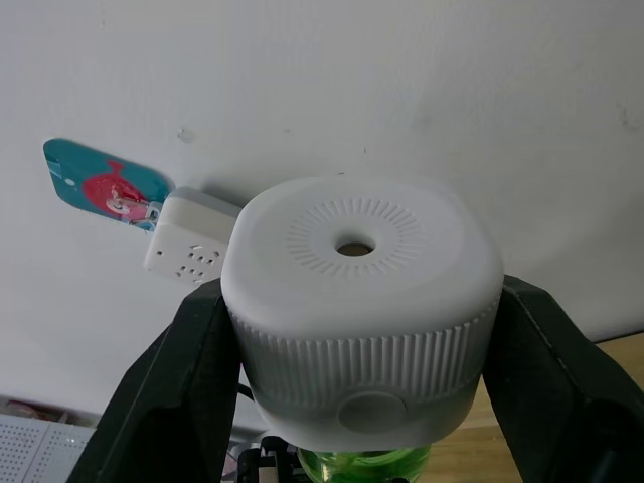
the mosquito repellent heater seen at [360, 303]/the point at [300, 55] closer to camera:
mosquito repellent heater seen at [360, 303]
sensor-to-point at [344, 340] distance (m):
0.065
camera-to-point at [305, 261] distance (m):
0.078
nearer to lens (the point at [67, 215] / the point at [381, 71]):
point at [381, 71]
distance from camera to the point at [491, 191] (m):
0.217
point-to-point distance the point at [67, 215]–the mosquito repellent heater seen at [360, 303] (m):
0.303
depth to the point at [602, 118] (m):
0.171
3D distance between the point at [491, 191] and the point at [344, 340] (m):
0.182
